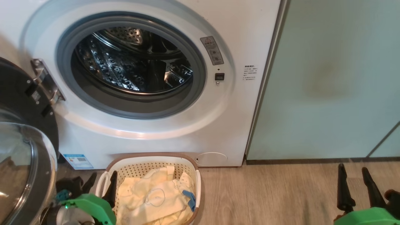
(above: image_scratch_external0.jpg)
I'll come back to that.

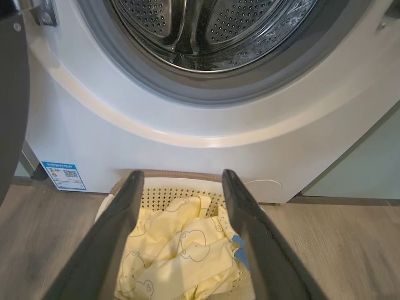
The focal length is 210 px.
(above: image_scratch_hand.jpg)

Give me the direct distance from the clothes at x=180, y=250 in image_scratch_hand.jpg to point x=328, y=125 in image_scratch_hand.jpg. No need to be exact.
12 in
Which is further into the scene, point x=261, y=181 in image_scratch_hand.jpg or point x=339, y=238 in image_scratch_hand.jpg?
point x=339, y=238 in image_scratch_hand.jpg
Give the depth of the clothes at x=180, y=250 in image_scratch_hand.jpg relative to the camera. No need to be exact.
13 in
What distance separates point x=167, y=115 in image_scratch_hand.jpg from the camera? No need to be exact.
13 in
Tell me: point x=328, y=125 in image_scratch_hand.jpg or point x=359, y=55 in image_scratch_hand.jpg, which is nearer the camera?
point x=359, y=55 in image_scratch_hand.jpg
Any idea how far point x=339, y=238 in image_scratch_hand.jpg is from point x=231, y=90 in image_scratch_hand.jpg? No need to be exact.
21 in
